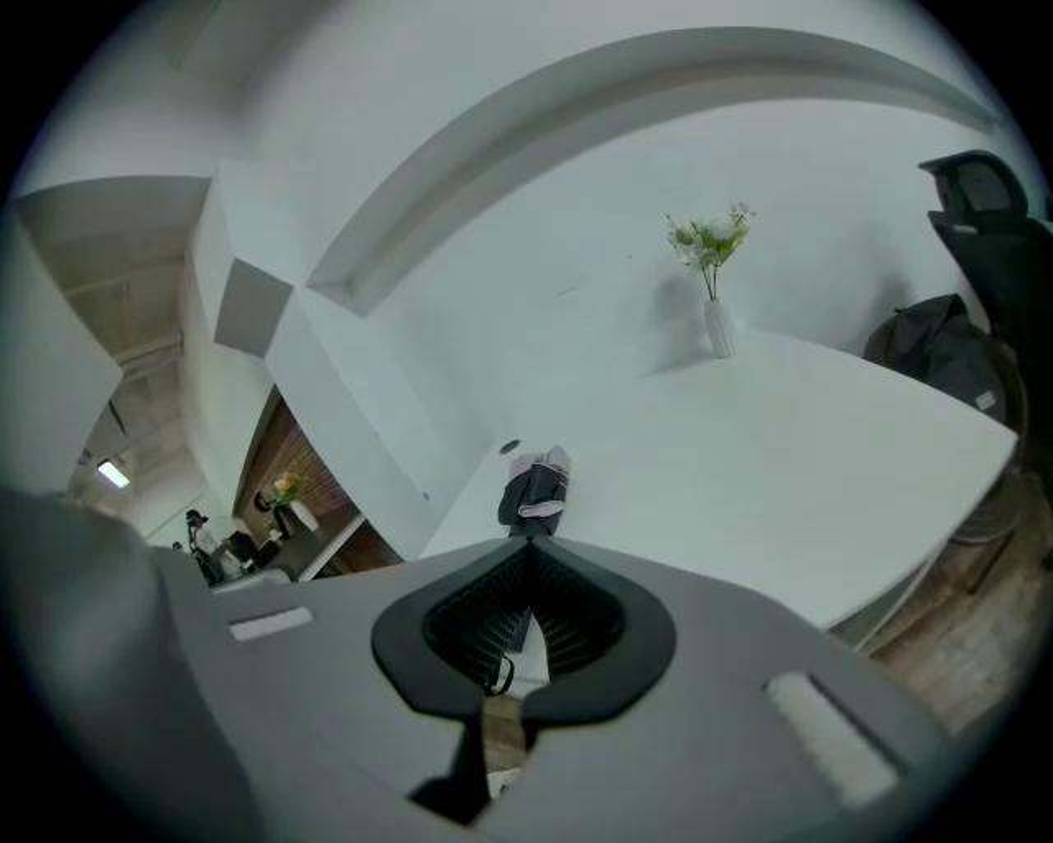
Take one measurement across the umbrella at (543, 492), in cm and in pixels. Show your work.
Physical span ≈ 8.3 cm
Opposite edges: (505, 486), (566, 496)
Span in the image = √((566 - 505)² + (496 - 486)²) = 62 px
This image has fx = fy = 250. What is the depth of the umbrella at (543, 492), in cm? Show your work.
Depth = focal length · physical span / span in the image = 250 · 8.3 / 62 = 33.5 cm
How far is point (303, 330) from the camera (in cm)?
56.8
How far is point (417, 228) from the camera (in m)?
0.563
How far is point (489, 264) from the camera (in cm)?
57.2
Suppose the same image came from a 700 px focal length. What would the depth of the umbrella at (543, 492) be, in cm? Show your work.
Depth = focal length · physical span / span in the image = 700 · 8.3 / 62 = 93.7 cm
